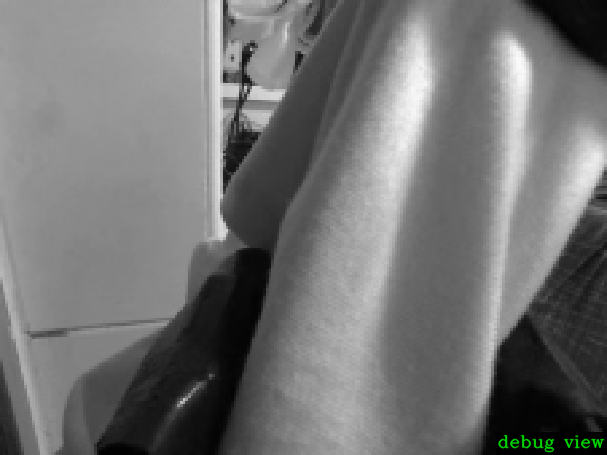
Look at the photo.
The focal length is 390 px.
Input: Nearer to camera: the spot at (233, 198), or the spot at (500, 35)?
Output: the spot at (500, 35)
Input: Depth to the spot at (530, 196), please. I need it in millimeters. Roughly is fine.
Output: 60 millimetres
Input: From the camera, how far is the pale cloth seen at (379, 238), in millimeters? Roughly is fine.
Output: 56 millimetres
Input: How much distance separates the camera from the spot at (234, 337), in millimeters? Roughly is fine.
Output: 61 millimetres
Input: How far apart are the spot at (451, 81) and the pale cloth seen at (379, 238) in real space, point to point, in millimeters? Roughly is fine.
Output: 28 millimetres
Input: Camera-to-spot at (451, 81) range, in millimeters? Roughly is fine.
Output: 60 millimetres
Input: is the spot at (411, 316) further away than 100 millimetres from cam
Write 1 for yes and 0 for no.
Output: 0
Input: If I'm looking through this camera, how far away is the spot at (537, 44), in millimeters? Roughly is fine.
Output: 61 millimetres
